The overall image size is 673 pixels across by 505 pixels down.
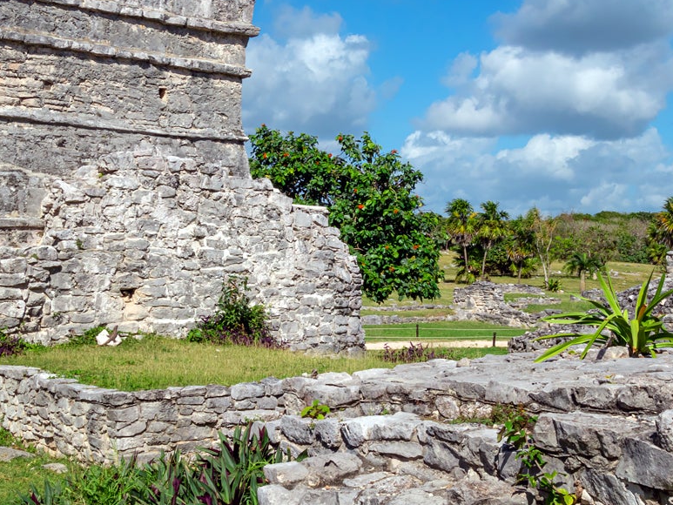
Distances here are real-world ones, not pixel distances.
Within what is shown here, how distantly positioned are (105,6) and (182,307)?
6.34 m

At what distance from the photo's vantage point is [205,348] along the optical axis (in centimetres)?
1477

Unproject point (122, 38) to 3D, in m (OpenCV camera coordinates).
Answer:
(-4.21, -4.21, 18.63)

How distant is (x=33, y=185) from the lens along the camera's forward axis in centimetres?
1582

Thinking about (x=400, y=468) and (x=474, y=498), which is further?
(x=400, y=468)

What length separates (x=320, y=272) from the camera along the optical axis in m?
17.4

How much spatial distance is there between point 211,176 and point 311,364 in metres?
5.17

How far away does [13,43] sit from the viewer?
17.4 m

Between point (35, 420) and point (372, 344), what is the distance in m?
13.2

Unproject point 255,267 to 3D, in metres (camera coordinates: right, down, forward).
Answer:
(-1.44, 0.27, 16.94)

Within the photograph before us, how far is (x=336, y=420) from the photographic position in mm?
7985

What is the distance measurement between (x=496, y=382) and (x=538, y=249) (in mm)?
45997

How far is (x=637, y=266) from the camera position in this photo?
5848 cm

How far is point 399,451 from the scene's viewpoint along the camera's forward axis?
290 inches

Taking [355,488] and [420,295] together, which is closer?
[355,488]

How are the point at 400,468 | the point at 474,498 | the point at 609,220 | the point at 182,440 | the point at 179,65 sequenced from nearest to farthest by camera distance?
the point at 474,498 < the point at 400,468 < the point at 182,440 < the point at 179,65 < the point at 609,220

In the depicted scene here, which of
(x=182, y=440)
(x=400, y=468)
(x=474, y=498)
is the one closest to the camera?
(x=474, y=498)

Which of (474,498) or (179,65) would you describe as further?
(179,65)

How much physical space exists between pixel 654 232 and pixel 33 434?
1853 inches

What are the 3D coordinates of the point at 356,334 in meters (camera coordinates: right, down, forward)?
(0.38, 1.55, 17.83)

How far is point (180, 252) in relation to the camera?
637 inches

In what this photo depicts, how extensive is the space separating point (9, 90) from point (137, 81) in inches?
99.1

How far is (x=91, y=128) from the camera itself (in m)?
18.4
